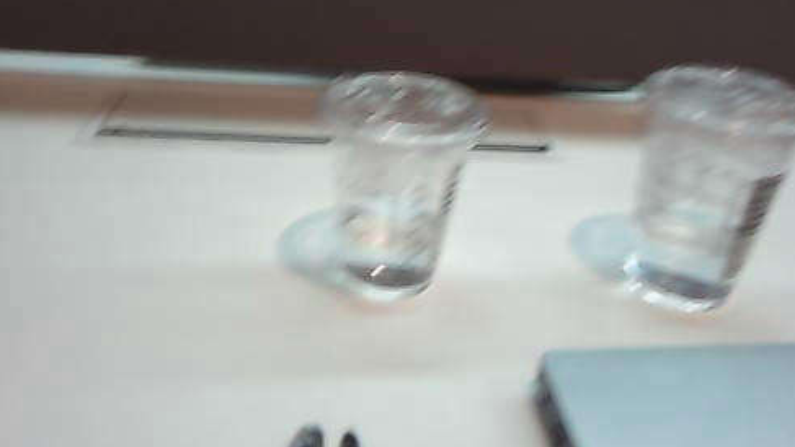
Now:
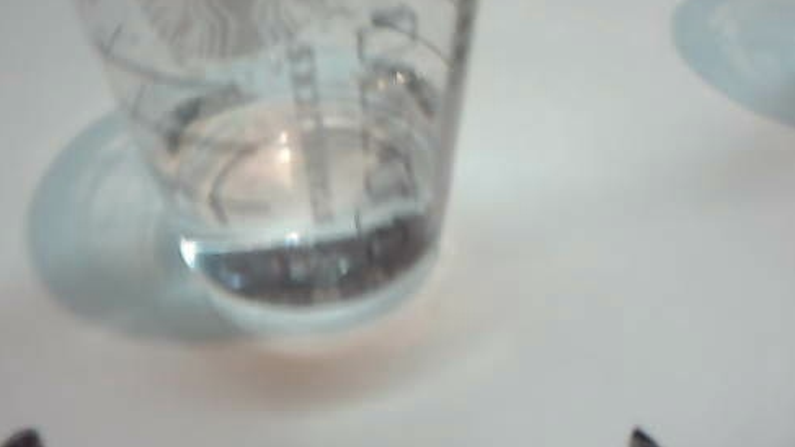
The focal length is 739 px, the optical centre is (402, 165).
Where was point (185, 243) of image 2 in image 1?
[335, 260]
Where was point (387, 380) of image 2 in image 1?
[399, 316]
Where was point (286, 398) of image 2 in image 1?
[362, 313]
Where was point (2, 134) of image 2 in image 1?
[262, 210]
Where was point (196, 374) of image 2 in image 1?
[332, 300]
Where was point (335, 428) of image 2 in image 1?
[377, 323]
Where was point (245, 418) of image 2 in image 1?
[347, 314]
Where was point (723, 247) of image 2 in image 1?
[545, 309]
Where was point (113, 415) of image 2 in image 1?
[302, 304]
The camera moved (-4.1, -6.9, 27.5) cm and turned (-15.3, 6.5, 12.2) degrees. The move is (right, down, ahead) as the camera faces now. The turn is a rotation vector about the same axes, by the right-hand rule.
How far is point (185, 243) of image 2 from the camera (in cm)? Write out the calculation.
Match in image 1: (335, 260)
Lens distortion: small
Without the rotation = (335, 260) rotated by (15.3, -6.5, -12.2) degrees = (250, 84)
Disparity in y = 84 − 243 = -159 px
Pixels from centre = 84 − 165 = -81 px
Depth = (focal length × move down − pixels from centre × move ahead) / disparity = (739 × (-6.9) − (-81) × 27.5) / (-159) = (-5099.1 − (-2227.5)) / (-159) = -2871.6 / (-159) = 18.1 cm
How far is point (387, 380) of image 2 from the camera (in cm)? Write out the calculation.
Match in image 1: (399, 316)
Lens distortion: small
Without the rotation = (399, 316) rotated by (15.3, -6.5, -12.2) degrees = (327, 124)
Disparity in y = 124 − 380 = -256 px
Pixels from centre = 124 − 165 = -41 px
Depth = (focal length × move down − pixels from centre × move ahead) / disparity = (739 × (-6.9) − (-41) × 27.5) / (-256) = (-5099.1 − (-1127.5)) / (-256) = -3971.6 / (-256) = 15.5 cm
